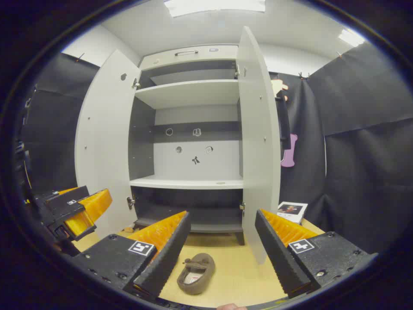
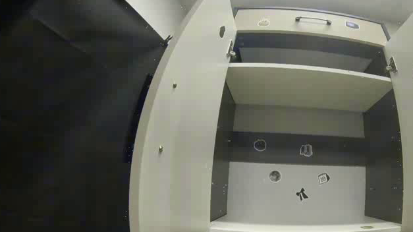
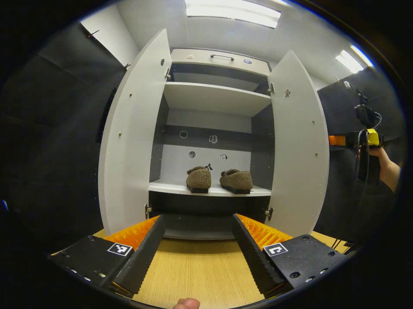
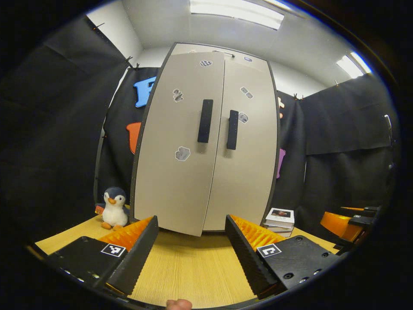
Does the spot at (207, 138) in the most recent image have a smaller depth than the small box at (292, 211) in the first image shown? Yes.
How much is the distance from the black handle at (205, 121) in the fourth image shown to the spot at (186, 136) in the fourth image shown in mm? Approximately 76 mm.
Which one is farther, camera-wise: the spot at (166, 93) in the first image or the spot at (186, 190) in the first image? The spot at (186, 190) in the first image.
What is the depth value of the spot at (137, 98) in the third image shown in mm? Approximately 267 mm.
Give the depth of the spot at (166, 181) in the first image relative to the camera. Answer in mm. Approximately 576 mm.
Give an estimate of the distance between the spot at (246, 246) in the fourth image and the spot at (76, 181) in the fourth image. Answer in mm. Approximately 994 mm.
